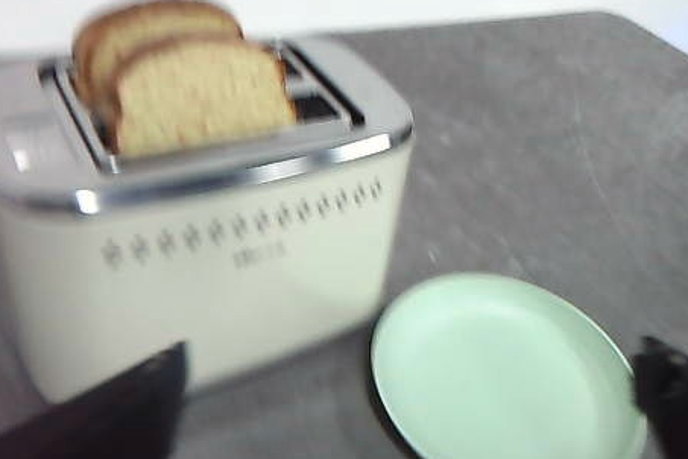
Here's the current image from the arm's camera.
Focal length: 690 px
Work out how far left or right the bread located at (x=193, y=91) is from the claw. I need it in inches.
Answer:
4.9 in to the left
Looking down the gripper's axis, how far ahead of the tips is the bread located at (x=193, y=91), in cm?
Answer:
27.0 cm
